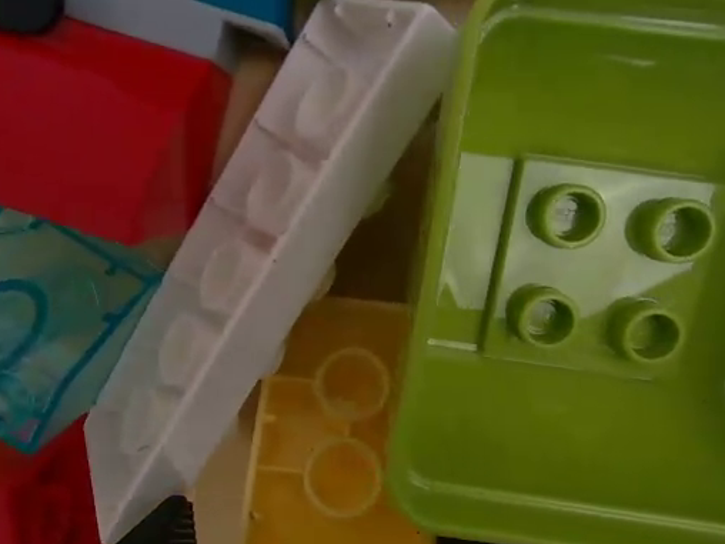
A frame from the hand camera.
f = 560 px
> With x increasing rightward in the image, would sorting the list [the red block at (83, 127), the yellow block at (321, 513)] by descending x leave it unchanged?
No.
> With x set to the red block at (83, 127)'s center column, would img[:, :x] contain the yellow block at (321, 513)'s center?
No.
